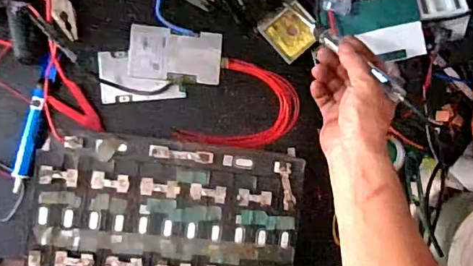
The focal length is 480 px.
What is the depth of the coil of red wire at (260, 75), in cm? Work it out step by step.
Edge pixels: (173, 133), (289, 132)
Actual span ≈ 16.4 cm
Span in the image = √((289 - 173)² + (133 - 132)²) = 116 px
Distance = focal length × actual span / span in the image = 480 × 16.4 / 116 = 67.9 cm
